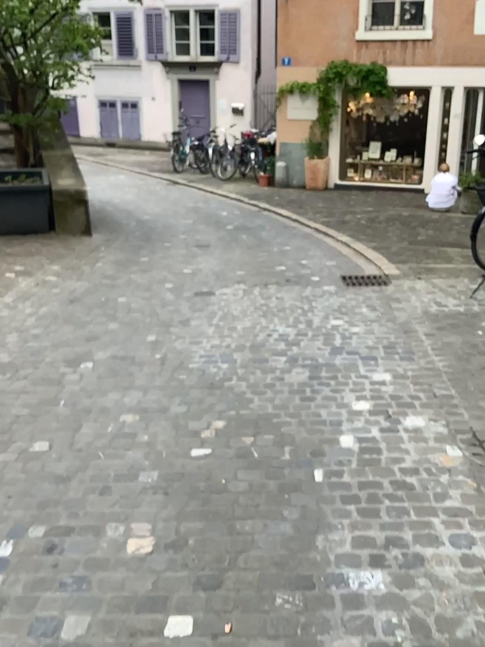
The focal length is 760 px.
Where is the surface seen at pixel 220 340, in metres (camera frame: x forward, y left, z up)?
(4.85, 0.14, -0.11)

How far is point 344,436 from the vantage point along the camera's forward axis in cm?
350

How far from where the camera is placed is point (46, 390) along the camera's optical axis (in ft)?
13.5

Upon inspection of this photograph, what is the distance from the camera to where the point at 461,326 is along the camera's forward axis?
16.4 ft

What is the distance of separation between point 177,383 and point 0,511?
4.66 ft

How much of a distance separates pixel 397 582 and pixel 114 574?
918mm

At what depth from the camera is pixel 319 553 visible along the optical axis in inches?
103

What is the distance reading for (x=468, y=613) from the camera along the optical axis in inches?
90.3

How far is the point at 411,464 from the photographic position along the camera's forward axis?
321 centimetres

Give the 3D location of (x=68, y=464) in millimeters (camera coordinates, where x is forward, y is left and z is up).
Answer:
(3299, 750, -608)

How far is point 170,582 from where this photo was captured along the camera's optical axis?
2.48 metres

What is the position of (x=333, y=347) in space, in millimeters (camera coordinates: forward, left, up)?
(4692, -563, -151)

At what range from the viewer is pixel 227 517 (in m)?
2.86

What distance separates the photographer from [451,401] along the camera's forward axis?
3863mm
